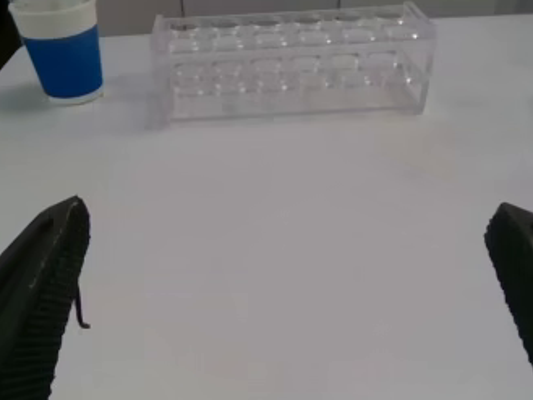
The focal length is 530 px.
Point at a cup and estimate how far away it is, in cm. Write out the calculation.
Pixel: (55, 12)
Edges: (26, 49), (97, 43)
Size in the image = √((97 − 26)² + (49 − 43)²) = 71 px
Physical size ≈ 6.4 cm
Depth = focal length × physical size ÷ size in the image = 530 × 6.4 ÷ 71 = 47.8 cm
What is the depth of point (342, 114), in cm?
47.4
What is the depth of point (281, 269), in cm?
32.4
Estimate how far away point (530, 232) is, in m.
0.103
